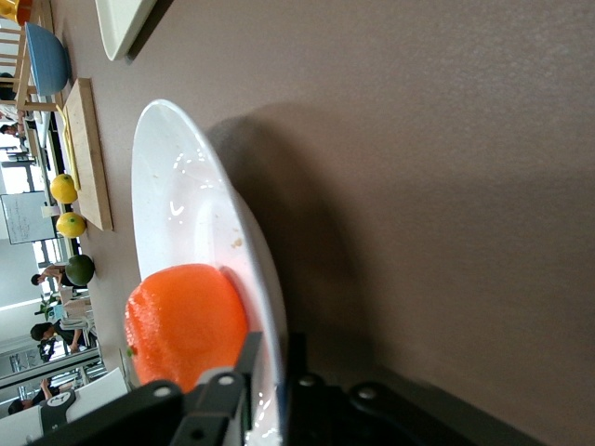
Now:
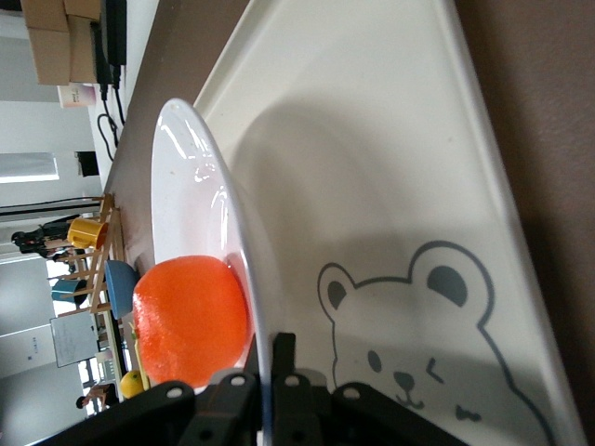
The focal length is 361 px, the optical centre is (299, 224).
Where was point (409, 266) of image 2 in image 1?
out of view
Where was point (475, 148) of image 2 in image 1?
out of view
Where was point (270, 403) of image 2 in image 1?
on the gripper
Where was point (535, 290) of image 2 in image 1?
out of view
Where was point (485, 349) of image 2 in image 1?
out of view
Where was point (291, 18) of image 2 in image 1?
out of view
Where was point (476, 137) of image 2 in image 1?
out of view
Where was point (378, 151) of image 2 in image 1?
out of view
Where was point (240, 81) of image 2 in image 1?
out of view
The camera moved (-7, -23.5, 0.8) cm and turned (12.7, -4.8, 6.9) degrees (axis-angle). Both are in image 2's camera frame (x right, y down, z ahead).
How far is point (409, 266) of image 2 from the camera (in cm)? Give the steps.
In image 1: out of view, so can't triangulate
Estimated depth ≈ 14.3 cm
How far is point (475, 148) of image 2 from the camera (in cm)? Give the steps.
In image 1: out of view, so can't triangulate
Estimated depth ≈ 11.4 cm
